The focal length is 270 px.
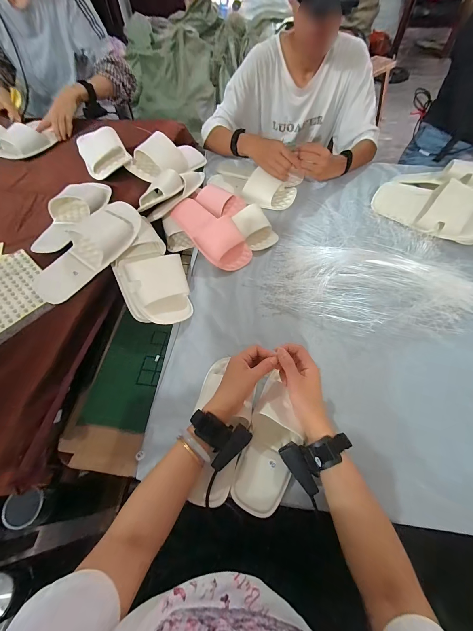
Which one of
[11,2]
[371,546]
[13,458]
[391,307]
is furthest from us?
[11,2]

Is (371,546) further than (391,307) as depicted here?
No

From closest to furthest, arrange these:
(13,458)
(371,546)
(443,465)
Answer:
(371,546) → (13,458) → (443,465)

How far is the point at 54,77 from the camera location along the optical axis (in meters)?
0.879

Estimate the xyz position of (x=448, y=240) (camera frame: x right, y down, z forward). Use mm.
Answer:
(532, -187, 668)

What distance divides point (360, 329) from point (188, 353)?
0.346m

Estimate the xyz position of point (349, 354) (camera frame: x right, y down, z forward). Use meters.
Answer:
(0.220, 0.076, 0.515)

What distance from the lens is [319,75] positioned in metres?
0.830

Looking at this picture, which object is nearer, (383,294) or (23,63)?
(383,294)

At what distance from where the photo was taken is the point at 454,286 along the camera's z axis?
58.1 centimetres

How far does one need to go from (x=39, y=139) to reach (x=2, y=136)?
8.1cm

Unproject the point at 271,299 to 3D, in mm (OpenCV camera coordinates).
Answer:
(77, -34, 589)

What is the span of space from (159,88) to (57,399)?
1.712m

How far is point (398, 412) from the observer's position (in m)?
0.458

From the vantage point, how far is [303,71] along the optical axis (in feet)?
2.637

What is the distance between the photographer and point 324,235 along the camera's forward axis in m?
0.689

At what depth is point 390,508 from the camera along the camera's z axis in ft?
1.309

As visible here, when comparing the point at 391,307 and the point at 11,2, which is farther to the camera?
the point at 11,2

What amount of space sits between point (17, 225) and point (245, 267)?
1.685 feet

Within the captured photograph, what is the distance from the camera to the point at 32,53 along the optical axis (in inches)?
33.17

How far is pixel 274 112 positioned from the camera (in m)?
0.900

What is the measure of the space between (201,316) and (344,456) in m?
0.364

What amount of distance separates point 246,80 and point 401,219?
0.631 m
